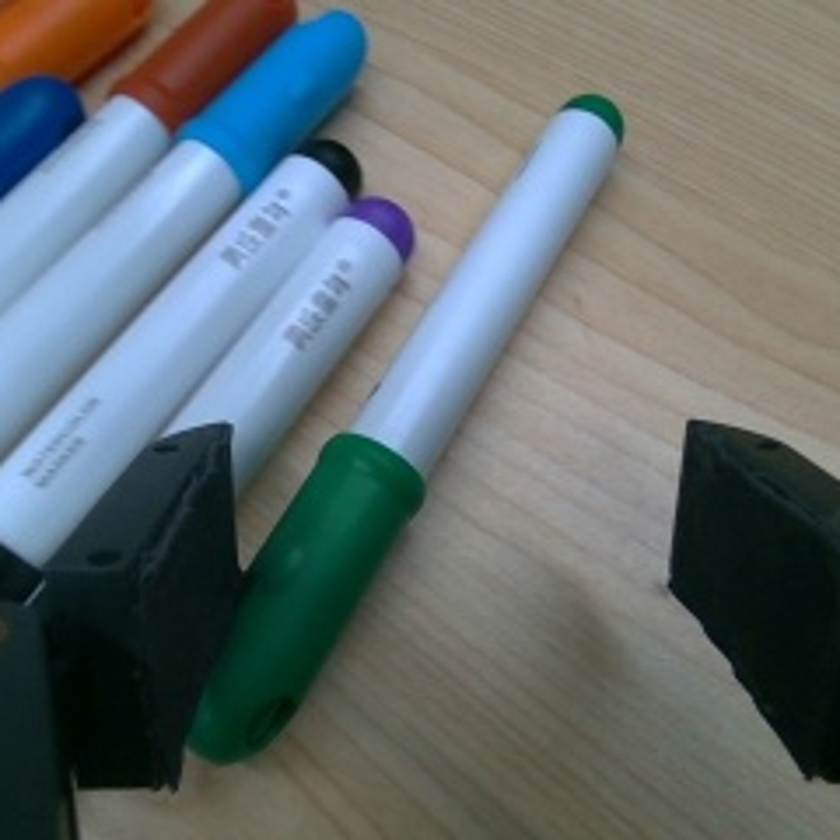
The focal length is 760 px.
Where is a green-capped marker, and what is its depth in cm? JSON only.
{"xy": [358, 498], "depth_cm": 10.8}
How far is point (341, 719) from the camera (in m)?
0.11
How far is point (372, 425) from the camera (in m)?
0.12
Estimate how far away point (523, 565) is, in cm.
12.3
